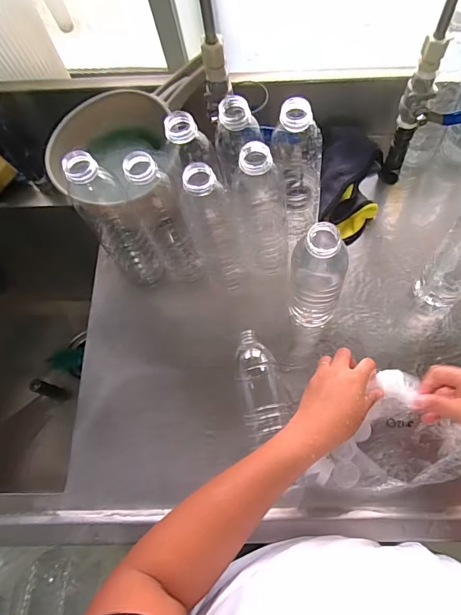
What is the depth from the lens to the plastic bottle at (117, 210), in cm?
48.8
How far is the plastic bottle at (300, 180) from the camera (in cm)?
51.7
